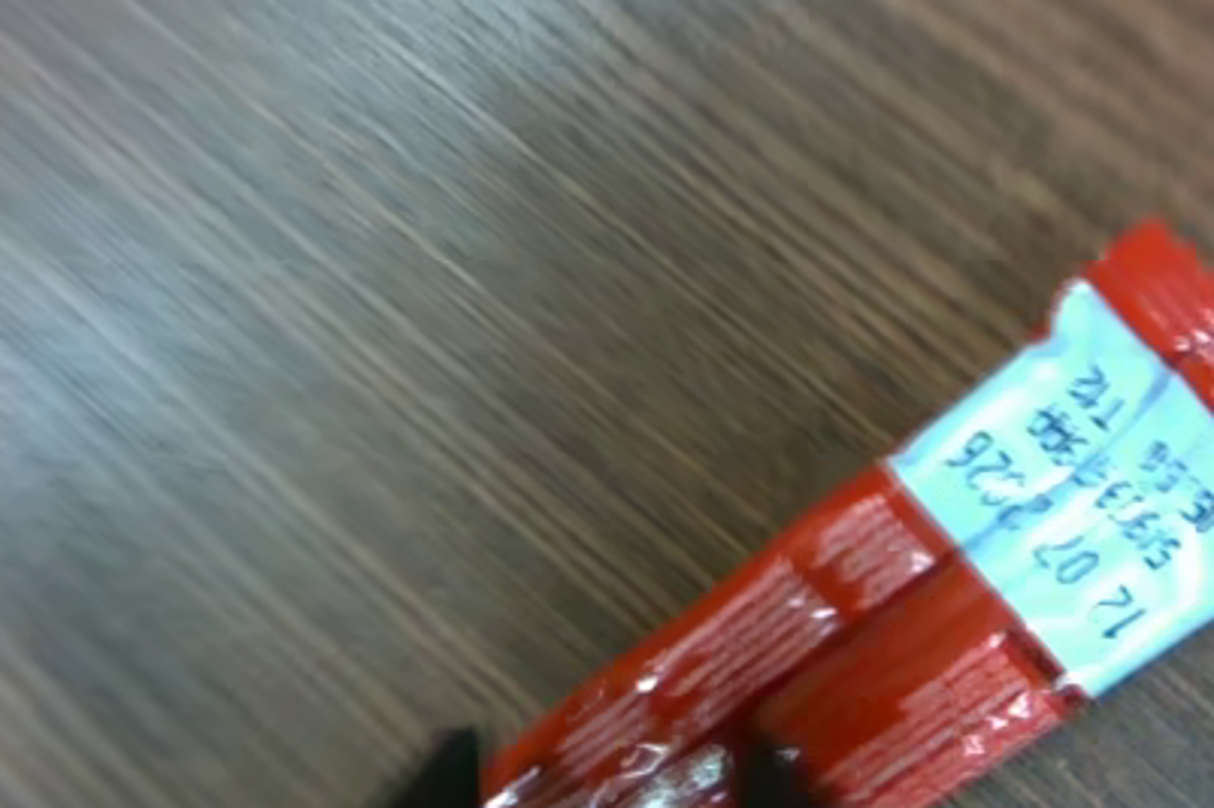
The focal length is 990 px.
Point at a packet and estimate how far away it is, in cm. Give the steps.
Position in the image: (1136, 479)
Endpoints: (781, 538), (977, 772)
Size in the image = √((977 - 781)² + (772 - 538)²) = 305 px
Physical size ≈ 2.9 cm
Distance = focal length · physical size / size in the image = 990 · 2.9 / 305 = 9.4 cm
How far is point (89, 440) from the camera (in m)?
0.124
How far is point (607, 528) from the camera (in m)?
0.108
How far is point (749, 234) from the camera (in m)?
0.100
